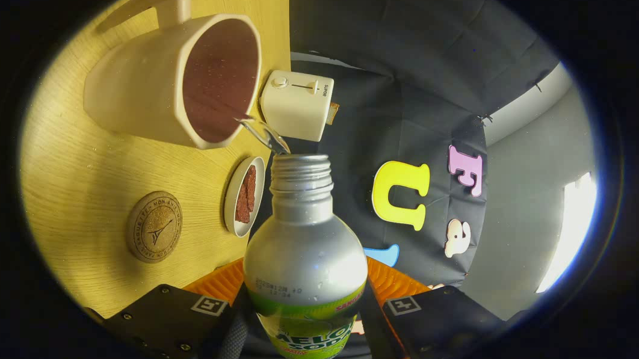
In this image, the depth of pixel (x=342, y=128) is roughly 80.8 cm.
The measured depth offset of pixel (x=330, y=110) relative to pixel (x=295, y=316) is 38.3 cm.
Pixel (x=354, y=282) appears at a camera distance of 8.2 cm.
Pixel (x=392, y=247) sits 75.2 cm from the camera.
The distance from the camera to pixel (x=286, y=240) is 8.2 cm.
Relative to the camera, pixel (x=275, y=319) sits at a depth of 7.7 cm.
